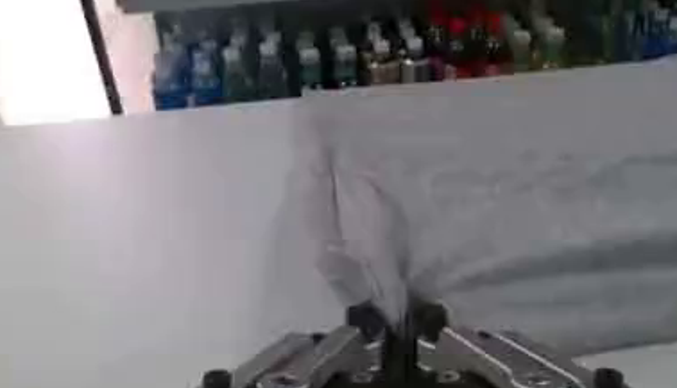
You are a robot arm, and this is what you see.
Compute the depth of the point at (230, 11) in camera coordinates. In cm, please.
113.5 centimeters

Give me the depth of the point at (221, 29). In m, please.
1.143 meters

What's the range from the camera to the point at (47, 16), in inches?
68.6 inches

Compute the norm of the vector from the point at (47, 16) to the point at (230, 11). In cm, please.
90.4 centimeters

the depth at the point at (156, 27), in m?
1.157 meters

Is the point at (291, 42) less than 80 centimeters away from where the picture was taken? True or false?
false

